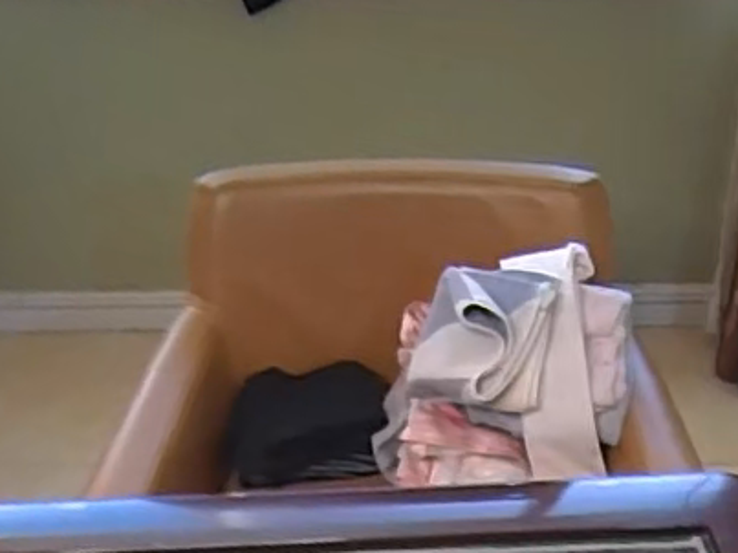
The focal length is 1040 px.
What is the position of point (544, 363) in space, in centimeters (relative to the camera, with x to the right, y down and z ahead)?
(21.0, 10.4, 123.1)

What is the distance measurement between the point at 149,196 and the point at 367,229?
125.4 centimetres

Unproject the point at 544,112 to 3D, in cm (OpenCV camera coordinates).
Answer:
(40.8, -38.0, 239.4)

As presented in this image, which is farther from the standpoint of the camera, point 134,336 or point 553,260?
point 134,336

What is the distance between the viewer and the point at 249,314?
1.46 meters

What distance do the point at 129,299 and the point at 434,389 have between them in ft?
5.15

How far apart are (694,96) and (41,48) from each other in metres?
1.42

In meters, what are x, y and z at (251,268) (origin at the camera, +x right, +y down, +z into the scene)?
(-0.162, -0.011, 1.438)

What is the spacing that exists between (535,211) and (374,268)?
0.776 ft

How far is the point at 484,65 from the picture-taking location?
236.9 centimetres

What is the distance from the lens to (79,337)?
258.1 cm

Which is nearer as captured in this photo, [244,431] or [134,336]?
[244,431]

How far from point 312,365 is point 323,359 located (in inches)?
0.69

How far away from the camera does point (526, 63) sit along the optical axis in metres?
2.33

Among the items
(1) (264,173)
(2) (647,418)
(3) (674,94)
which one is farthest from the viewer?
(3) (674,94)

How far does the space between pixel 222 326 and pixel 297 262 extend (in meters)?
0.14

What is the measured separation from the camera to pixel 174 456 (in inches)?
56.90

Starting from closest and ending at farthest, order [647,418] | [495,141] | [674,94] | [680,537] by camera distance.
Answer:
[680,537]
[647,418]
[674,94]
[495,141]

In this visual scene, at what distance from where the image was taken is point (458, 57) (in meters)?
2.38

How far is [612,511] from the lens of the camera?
947 millimetres

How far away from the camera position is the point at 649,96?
2.27 metres

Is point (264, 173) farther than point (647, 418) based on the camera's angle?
Yes

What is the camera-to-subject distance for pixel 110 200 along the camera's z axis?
2539 mm
